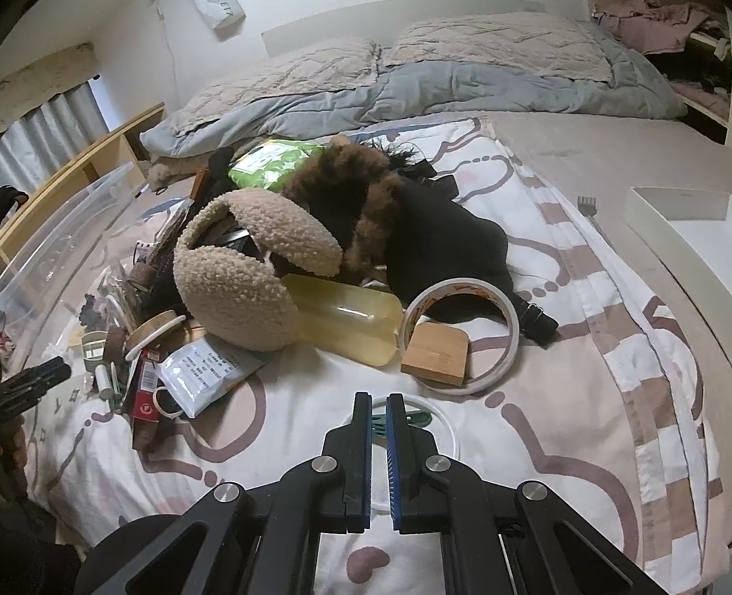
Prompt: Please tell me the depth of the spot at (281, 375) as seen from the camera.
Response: 10 in from the camera.

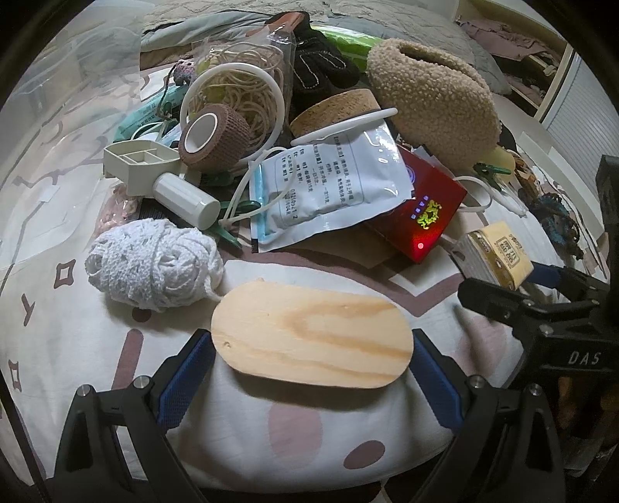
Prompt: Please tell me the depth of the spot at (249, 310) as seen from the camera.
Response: 4 in from the camera.

